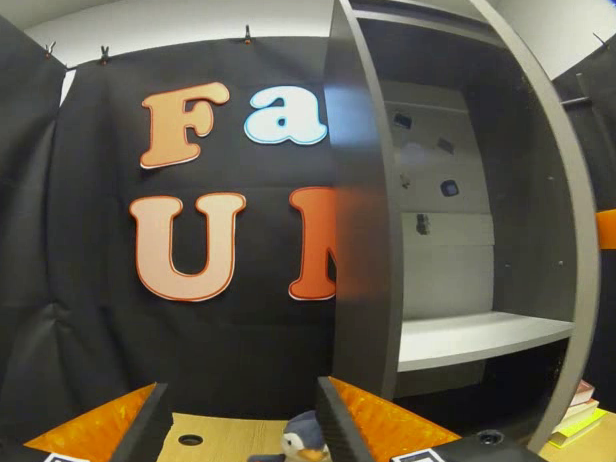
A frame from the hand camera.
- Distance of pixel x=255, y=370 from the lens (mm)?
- 733 mm
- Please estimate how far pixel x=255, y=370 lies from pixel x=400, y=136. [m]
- 0.734 m
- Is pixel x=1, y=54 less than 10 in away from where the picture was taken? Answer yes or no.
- no
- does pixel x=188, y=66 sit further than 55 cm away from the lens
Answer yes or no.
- yes
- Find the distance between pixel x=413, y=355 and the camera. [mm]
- 335 mm
